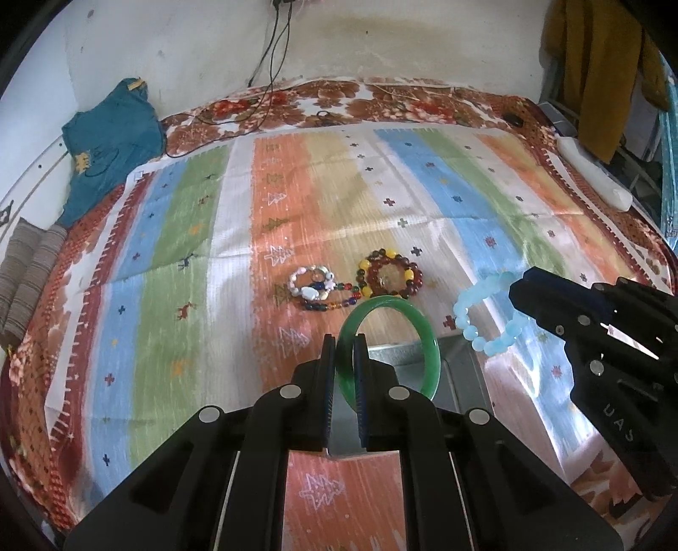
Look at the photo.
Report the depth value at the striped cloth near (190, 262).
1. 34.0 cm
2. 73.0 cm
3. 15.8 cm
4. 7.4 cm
1
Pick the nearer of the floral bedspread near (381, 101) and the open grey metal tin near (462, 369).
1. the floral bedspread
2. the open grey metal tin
2
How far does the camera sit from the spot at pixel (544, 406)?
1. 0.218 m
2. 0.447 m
1
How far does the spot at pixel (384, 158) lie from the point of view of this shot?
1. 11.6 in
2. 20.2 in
2
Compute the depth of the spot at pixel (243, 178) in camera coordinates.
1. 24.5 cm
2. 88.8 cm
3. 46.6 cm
3
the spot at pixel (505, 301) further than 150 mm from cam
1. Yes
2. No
1
